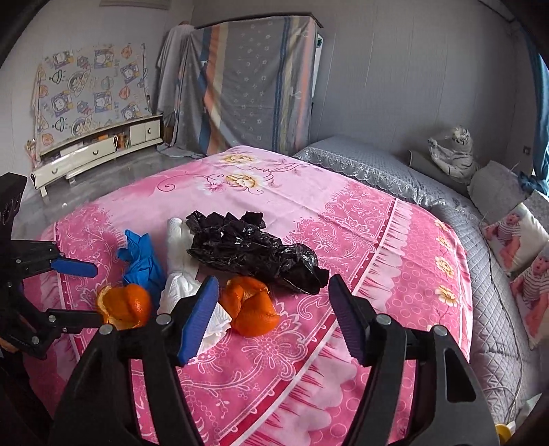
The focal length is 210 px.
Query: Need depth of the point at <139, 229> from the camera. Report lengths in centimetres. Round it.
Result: It's 29 cm away.
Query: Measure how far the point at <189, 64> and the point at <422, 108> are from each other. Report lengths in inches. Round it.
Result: Estimated: 102 in.
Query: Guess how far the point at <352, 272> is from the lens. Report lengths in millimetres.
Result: About 273 mm from the camera.
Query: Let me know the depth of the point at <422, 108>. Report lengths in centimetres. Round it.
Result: Estimated at 148 cm.
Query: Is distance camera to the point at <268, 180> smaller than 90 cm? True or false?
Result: true
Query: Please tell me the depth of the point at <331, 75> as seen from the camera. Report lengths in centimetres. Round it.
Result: Looks like 176 cm.
